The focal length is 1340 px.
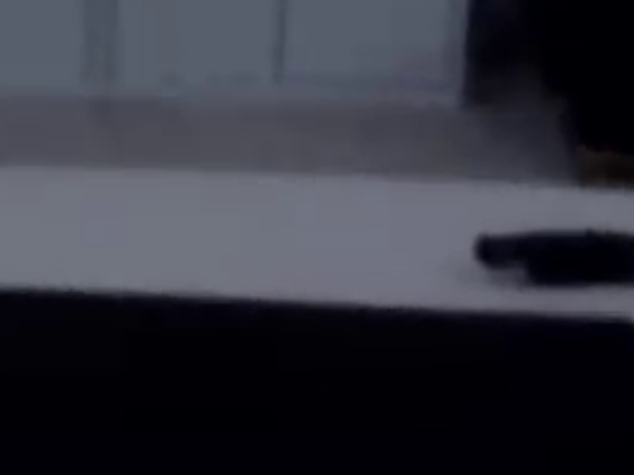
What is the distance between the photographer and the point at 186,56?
3.45 meters

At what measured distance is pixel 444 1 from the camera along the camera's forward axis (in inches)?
131.44

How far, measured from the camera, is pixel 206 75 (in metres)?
3.47

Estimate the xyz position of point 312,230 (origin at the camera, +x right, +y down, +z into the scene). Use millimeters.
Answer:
(-4, -5, 997)

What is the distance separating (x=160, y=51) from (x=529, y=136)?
979 millimetres

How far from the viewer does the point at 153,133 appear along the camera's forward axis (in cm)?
327.1

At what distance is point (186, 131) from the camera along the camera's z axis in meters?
3.30

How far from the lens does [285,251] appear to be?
3.146ft

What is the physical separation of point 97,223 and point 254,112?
247.8 cm

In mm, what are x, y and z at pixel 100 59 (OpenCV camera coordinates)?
(-575, -481, 3466)

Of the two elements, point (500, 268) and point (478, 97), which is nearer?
point (500, 268)

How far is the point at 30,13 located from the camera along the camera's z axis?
3.42m

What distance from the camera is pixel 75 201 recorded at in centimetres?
104.2

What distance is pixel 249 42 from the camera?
3420 mm

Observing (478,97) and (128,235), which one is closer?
(128,235)

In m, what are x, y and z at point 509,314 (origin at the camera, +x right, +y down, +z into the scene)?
(0.123, 0.049, 0.848)

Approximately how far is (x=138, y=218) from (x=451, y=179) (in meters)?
2.08

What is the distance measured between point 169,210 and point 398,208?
0.586ft

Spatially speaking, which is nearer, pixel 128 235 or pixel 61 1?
pixel 128 235

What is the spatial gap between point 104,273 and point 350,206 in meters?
0.23

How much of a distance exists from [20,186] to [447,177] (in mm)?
2051
